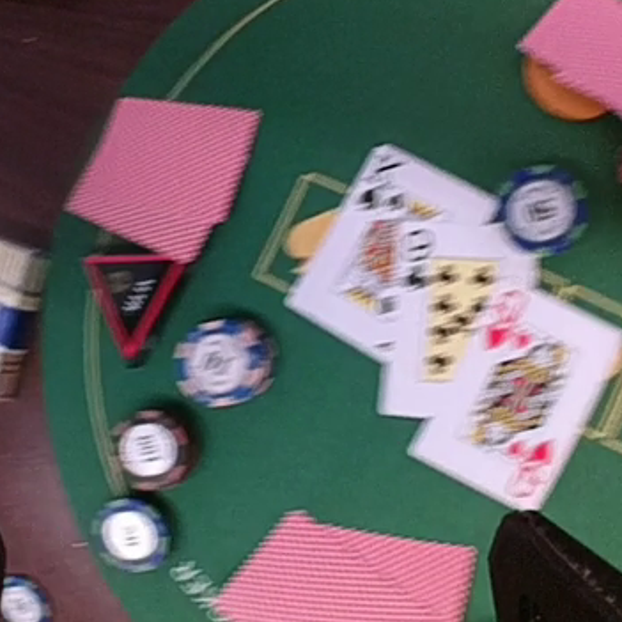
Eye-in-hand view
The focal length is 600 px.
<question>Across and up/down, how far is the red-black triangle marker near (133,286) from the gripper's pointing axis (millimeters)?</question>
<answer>You'd move 56 millimeters left and 56 millimeters down.</answer>
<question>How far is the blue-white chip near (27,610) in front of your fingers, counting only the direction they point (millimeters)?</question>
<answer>The blue-white chip near (27,610) is 120 millimeters ahead.</answer>
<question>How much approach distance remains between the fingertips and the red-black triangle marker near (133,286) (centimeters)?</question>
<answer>I'd say 20 centimeters.</answer>
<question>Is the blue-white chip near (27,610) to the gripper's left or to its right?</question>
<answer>That's left.</answer>
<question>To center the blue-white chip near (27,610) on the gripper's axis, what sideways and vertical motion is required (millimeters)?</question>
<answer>It's 129 millimeters left and 236 millimeters down.</answer>
